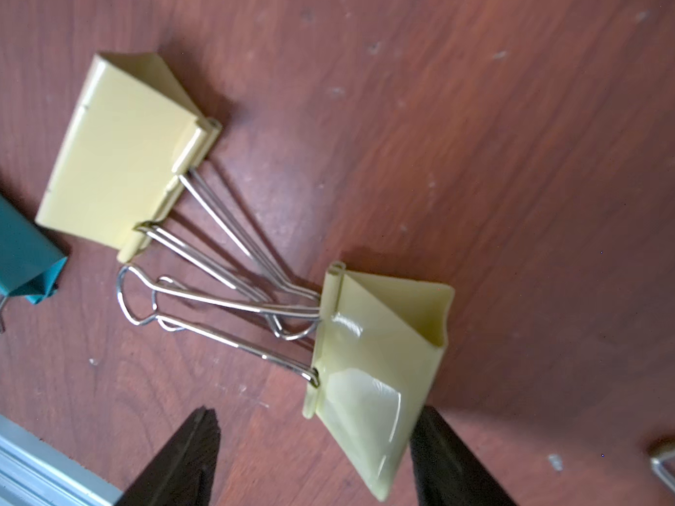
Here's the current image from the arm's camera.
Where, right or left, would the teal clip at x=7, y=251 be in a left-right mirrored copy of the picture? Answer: Right
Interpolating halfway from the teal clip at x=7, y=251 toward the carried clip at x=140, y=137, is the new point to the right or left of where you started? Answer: Right
